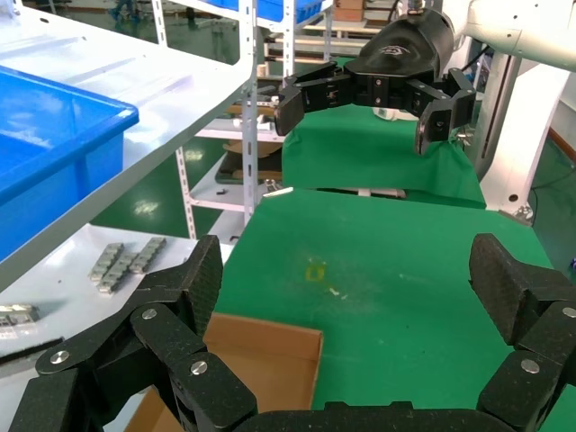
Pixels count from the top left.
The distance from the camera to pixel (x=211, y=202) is 1.66 meters.
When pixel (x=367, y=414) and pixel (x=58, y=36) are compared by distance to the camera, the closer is pixel (x=367, y=414).
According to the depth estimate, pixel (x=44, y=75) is 0.59 meters from the camera.
